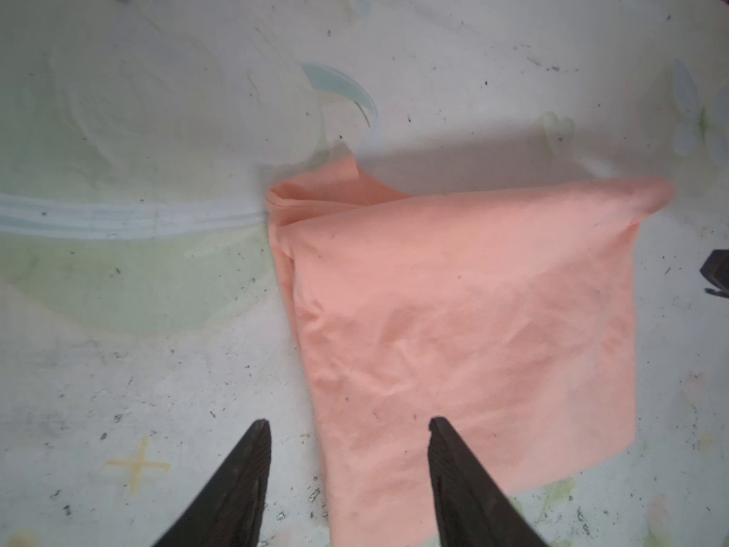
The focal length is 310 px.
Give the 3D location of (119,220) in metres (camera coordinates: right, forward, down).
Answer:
(-0.139, 0.167, -0.028)

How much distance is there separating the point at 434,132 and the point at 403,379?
0.165 m

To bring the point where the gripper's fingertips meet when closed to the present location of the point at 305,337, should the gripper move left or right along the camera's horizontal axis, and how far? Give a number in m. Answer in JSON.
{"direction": "left", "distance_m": 0.032}

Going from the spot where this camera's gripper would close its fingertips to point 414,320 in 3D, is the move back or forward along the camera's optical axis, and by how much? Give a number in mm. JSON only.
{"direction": "forward", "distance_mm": 108}

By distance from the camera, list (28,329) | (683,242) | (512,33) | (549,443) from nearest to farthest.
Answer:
(28,329), (512,33), (549,443), (683,242)

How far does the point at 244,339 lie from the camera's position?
7.58 inches

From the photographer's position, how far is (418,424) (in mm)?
217

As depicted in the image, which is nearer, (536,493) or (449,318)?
(449,318)

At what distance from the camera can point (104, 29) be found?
0.159 meters

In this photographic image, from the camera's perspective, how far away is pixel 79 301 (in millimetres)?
164

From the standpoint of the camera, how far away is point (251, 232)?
0.190 metres

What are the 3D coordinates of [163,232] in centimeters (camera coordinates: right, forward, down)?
(-11.8, 17.5, -2.3)

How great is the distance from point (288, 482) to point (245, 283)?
128 mm

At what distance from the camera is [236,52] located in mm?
180

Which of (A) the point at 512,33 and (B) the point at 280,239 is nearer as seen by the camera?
(B) the point at 280,239

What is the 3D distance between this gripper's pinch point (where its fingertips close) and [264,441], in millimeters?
27

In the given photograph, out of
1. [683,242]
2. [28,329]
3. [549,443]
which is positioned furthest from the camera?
[683,242]

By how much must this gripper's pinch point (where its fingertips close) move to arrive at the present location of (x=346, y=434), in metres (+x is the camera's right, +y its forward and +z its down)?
(-0.008, 0.107, 0.049)

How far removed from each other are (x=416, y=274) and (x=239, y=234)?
11.3 cm

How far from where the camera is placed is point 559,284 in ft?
0.775

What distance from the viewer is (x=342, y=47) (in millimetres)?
200

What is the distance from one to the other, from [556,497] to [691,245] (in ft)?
0.884

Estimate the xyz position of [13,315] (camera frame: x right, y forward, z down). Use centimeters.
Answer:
(-18.6, 15.5, 2.1)

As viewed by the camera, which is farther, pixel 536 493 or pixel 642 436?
pixel 642 436

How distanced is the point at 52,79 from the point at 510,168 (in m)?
0.298

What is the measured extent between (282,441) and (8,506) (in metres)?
0.143

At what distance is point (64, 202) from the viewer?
0.159m
